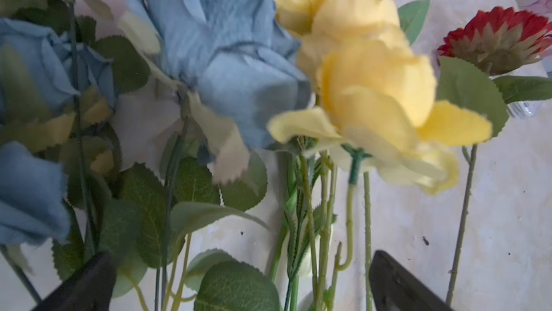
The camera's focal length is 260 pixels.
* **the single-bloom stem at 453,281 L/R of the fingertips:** Right.
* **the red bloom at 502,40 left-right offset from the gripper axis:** 27.5 cm right.
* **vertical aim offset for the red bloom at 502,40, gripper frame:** 3.2 cm up.
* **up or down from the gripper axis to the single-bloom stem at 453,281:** Down.
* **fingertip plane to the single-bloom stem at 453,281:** 10.4 cm.
